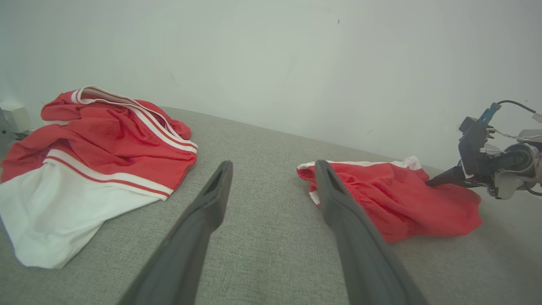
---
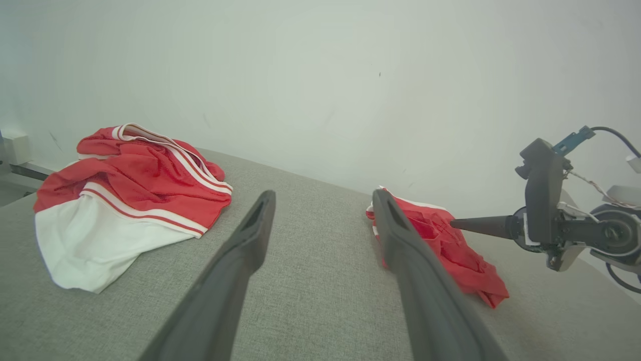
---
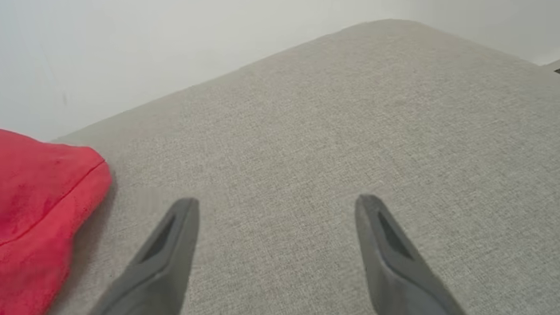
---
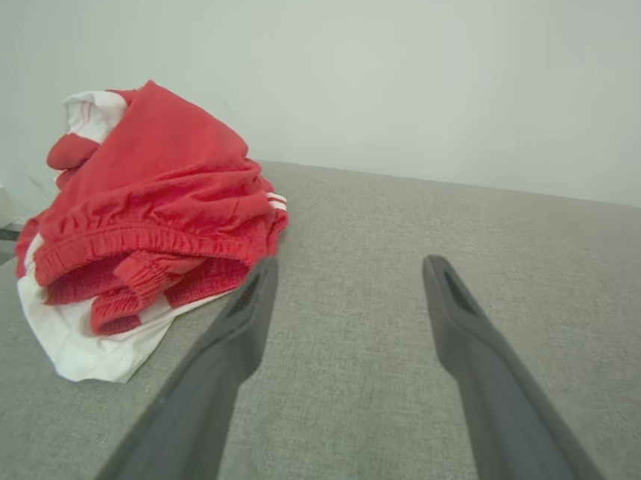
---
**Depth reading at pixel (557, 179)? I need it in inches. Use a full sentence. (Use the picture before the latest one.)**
Pixel (557, 179) is at a depth of 8.6 inches.

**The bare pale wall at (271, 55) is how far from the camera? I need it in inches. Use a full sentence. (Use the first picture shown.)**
Along the camera's viewing axis, the bare pale wall at (271, 55) is 21.4 inches out.

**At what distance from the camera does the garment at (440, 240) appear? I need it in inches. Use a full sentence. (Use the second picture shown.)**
Relative to the camera, the garment at (440, 240) sits at a depth of 13.9 inches.

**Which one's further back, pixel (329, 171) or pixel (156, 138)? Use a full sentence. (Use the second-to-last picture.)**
Of pixel (329, 171) and pixel (156, 138), the one farther from the camera is pixel (156, 138).

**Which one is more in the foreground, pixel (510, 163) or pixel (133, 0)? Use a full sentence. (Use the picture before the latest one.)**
When pixel (510, 163) and pixel (133, 0) are compared by distance to the camera, the closer is pixel (510, 163).

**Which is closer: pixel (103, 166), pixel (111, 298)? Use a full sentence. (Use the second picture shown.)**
Of pixel (103, 166) and pixel (111, 298), the one in front from the camera's view is pixel (111, 298).

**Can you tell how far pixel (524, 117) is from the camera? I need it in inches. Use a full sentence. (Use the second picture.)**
The range from the camera to pixel (524, 117) is 24.4 inches.

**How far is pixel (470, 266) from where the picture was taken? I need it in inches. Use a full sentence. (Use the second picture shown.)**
The camera sees pixel (470, 266) at a depth of 13.0 inches.

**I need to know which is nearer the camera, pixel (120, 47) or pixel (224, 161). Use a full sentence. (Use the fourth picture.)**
Pixel (120, 47) and pixel (224, 161) differ in depth, and the closer of them is pixel (224, 161).

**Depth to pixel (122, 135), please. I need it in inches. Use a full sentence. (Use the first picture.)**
The estimated depth of pixel (122, 135) from the camera is 10.6 inches.

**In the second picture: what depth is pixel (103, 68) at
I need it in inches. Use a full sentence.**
Along the camera's viewing axis, pixel (103, 68) is 24.5 inches out.

